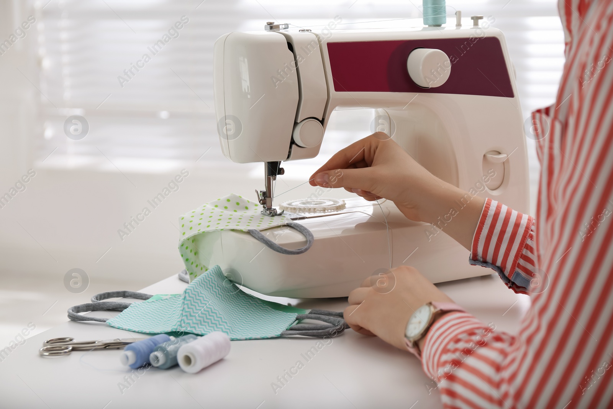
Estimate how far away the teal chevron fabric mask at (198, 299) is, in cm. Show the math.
Opposite edges: (107, 322), (306, 311)
Physical size ~ 20.0 cm
Apparent size = sqrt((306 - 107)**2 + (322 - 311)**2) = 199 px
Focal length ~ 1280 px
Depth = focal length * physical size / apparent size = 1280 * 20.0 / 199 = 128.6 cm
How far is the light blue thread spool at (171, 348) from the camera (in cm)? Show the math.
Opposite edges: (149, 360), (197, 337)
Physical size ~ 4.9 cm
Apparent size = sqrt((197 - 149)**2 + (360 - 337)**2) = 53 px
Depth = focal length * physical size / apparent size = 1280 * 4.9 / 53 = 118.3 cm
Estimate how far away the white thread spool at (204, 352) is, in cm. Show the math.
Opposite edges: (178, 364), (229, 339)
Physical size ~ 5.2 cm
Apparent size = sqrt((229 - 178)**2 + (364 - 339)**2) = 57 px
Depth = focal length * physical size / apparent size = 1280 * 5.2 / 57 = 116.8 cm
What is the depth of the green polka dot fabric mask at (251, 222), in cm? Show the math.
Opposite edges: (184, 264), (312, 233)
Physical size ~ 14.1 cm
Apparent size = sqrt((312 - 184)**2 + (264 - 233)**2) = 132 px
Depth = focal length * physical size / apparent size = 1280 * 14.1 / 132 = 136.7 cm
